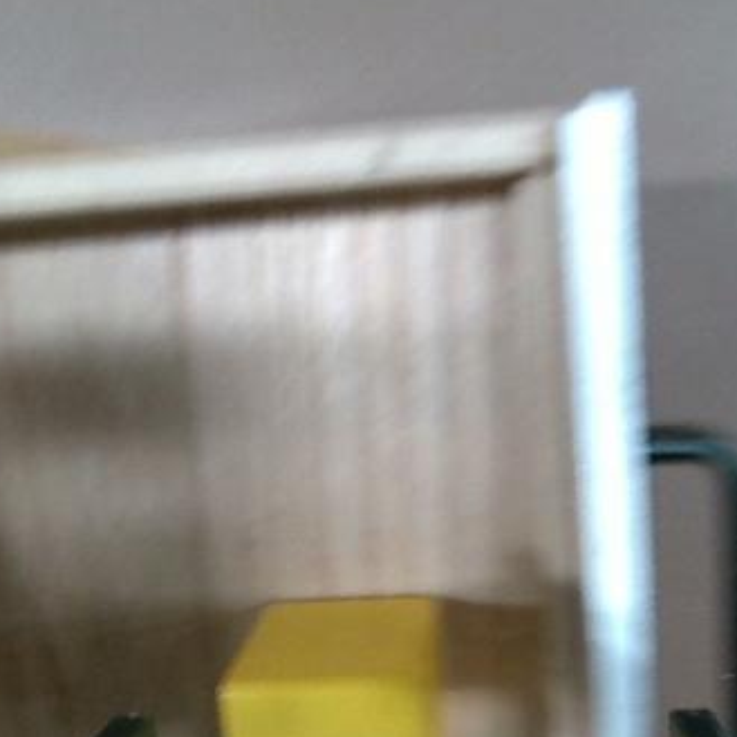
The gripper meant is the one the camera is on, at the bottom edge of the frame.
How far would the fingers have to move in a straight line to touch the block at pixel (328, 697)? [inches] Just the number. 1.2
